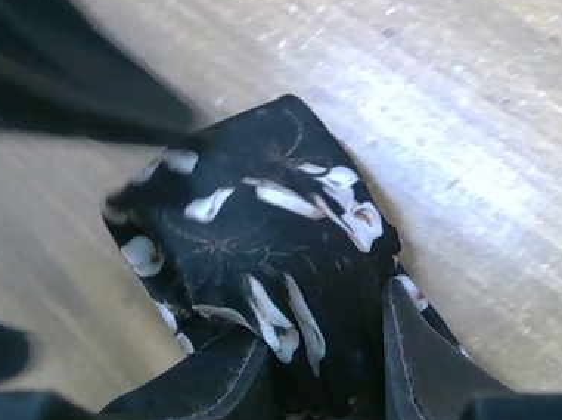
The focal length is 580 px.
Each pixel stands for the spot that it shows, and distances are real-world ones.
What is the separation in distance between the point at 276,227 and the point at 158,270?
0.043m

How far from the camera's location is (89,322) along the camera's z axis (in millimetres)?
199

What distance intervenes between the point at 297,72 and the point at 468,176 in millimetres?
63

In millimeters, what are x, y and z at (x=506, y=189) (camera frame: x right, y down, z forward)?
(61, -6, 151)

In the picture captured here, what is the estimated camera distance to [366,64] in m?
0.172

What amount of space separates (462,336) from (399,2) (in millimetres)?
100

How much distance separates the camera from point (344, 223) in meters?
0.121

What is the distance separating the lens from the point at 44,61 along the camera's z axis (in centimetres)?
10.2

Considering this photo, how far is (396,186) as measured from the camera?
164mm

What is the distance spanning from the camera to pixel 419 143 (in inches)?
6.40

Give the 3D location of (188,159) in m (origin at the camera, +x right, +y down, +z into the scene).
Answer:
(-0.019, -0.011, 0.126)

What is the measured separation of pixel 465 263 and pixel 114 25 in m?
0.146

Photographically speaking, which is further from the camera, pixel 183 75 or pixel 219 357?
pixel 183 75

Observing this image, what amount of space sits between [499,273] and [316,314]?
0.067 m

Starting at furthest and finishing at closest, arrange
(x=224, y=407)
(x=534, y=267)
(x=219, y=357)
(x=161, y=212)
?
(x=534, y=267) → (x=161, y=212) → (x=219, y=357) → (x=224, y=407)

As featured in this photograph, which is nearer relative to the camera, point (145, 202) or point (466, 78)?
point (145, 202)

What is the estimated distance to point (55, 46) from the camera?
0.353 feet

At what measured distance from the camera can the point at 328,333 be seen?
10.6cm

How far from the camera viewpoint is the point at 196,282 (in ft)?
0.356

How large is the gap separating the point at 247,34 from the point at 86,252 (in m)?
0.090

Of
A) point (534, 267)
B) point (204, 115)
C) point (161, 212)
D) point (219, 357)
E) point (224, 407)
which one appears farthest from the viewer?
point (204, 115)

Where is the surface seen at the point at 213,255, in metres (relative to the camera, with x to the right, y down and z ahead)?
(-0.012, 0.008, 0.109)

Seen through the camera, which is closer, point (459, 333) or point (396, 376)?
point (396, 376)
